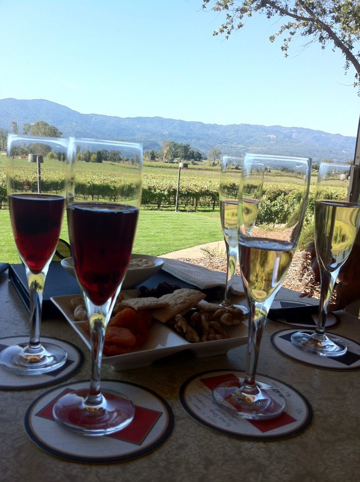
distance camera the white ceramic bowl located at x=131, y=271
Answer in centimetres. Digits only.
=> 74.6
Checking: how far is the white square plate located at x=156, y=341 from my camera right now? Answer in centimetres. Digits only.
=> 60.4
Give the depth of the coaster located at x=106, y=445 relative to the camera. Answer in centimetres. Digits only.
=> 46.1
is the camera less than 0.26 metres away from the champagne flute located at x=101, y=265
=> No.
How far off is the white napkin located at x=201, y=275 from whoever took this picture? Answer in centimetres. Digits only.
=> 82.4
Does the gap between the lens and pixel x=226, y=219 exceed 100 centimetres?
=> No.
